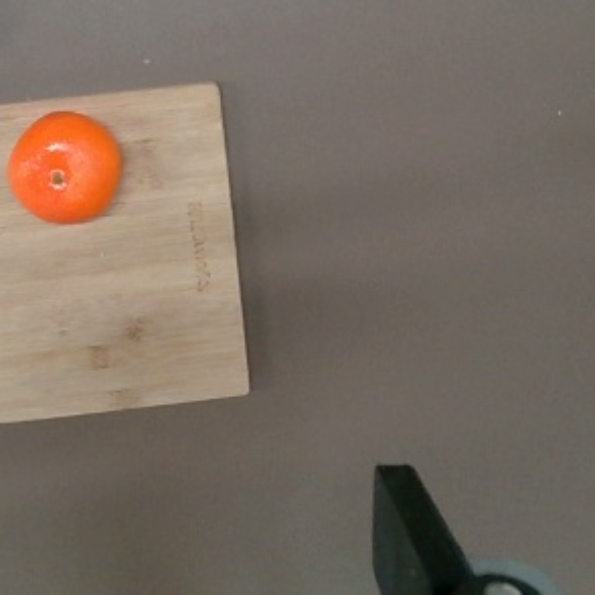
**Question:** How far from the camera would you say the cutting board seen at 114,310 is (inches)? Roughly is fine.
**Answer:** The camera is 23 inches from the cutting board seen at 114,310.

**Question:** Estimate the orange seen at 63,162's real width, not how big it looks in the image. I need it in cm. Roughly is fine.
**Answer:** 7 centimetres or so.

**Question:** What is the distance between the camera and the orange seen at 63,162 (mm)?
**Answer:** The orange seen at 63,162 sits about 505 millimetres away.

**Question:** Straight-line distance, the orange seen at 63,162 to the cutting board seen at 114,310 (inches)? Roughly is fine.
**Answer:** I'd say 5 inches.

